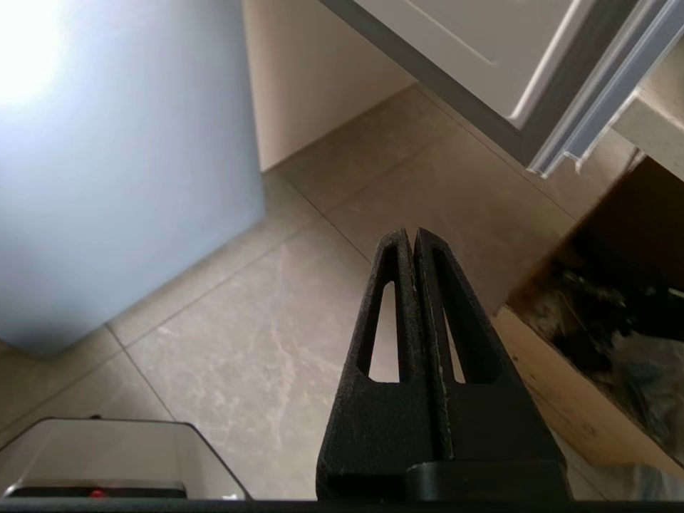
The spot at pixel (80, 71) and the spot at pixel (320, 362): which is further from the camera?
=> The spot at pixel (320, 362).
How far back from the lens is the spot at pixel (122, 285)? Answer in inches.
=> About 40.3 inches from the camera.
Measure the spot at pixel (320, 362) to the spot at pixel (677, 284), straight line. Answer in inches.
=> Roughly 36.3 inches in a straight line.
